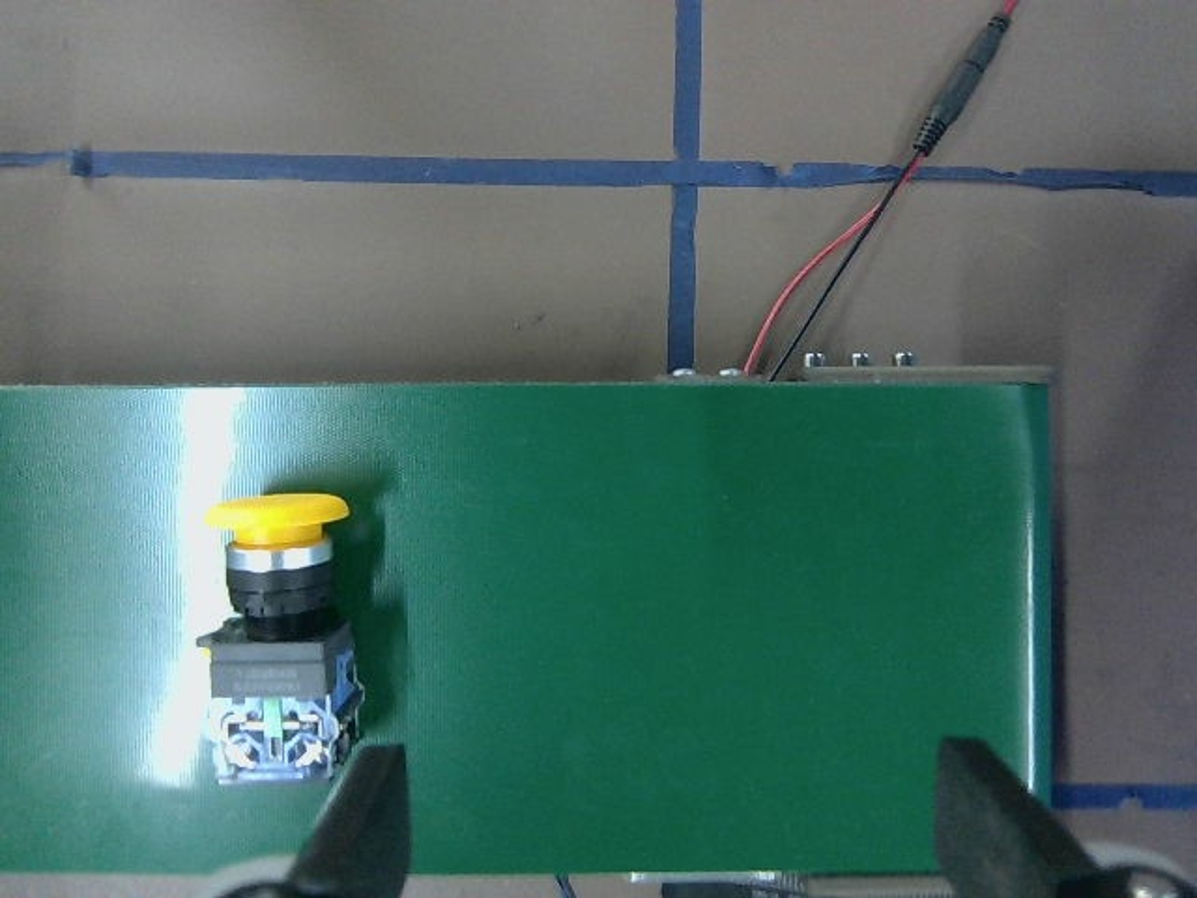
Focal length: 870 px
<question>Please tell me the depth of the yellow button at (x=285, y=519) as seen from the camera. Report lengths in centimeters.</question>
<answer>Roughly 25.1 cm</answer>
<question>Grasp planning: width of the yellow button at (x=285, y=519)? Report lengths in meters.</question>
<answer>Roughly 0.016 m</answer>
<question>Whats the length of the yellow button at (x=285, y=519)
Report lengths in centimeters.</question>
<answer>Roughly 3.5 cm</answer>
